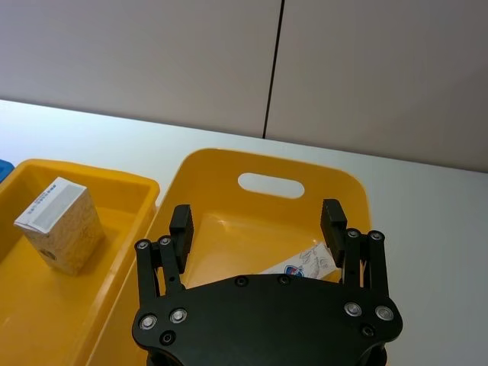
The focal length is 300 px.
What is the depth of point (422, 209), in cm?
45.3
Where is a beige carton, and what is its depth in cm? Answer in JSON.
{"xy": [60, 226], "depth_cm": 28.7}
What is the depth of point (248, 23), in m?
0.396
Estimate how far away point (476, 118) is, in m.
0.418
